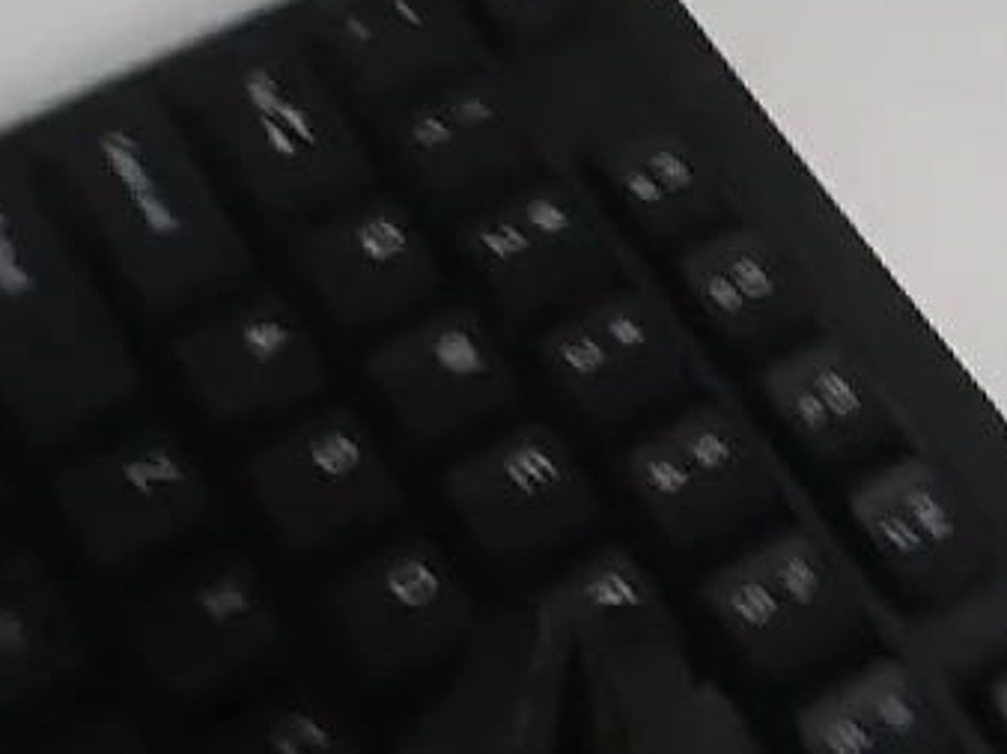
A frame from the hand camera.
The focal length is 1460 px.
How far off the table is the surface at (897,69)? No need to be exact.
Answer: Its height is 0 inches.
